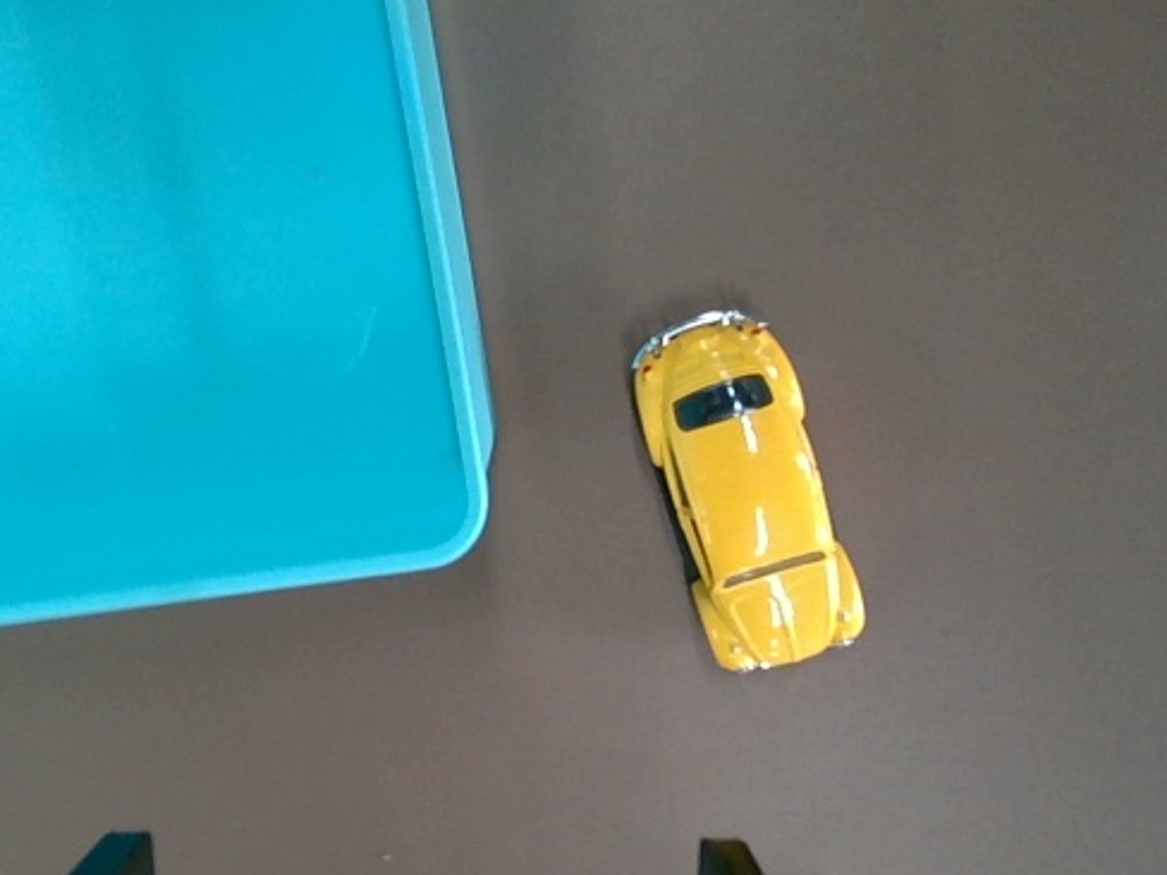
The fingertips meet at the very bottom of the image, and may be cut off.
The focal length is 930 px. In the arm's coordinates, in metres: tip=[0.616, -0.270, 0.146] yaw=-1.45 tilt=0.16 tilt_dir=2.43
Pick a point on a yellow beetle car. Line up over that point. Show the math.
Yellow beetle car: at (716, 386)
Spot straight below the gripper: (513, 600)
Offset right in the picture ~ 0.062 m
Offset up in the picture ~ 0.072 m
Picture right, in the arm's axes = (cos(yaw), sin(yaw)) = (cos(-1.45), sin(-1.45)) = (0.121, -0.993)
Picture up, in the arm's axes = (-sin(yaw), cos(yaw)) = (0.993, 0.121)
Move = offset right * picture right + offset up * picture up = 0.062 * (0.121, -0.993) + 0.072 * (0.993, 0.121) = (0.079, -0.053) m
New position = tip + move = (0.616, -0.270) + (0.079, -0.053) = (0.695, -0.323) m
Length of the move = sqrt(0.079**2 + (-0.053)**2) = 0.095 m
Lined up to begin with (within 0.02 m)? 0.095 >= 0.02, so no
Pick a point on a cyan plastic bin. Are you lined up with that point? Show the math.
Cyan plastic bin: at (104, 326)
Spot straight below the gripper: (513, 600)
Offset right in the picture ~ -0.133 m
Offset up in the picture ~ 0.092 m
Picture right, in the arm's axes = (cos(yaw), sin(yaw)) = (cos(-1.45), sin(-1.45)) = (0.121, -0.993)
Picture up, in the arm's axes = (-sin(yaw), cos(yaw)) = (0.993, 0.121)
Move = offset right * picture right + offset up * picture up = -0.133 * (0.121, -0.993) + 0.092 * (0.993, 0.121) = (0.075, 0.143) m
New position = tip + move = (0.616, -0.270) + (0.075, 0.143) = (0.691, -0.127) m
Length of the move = sqrt(0.075**2 + 0.143**2) = 0.161 m
Lined up (within 0.02 m)? 0.161 >= 0.02, so no
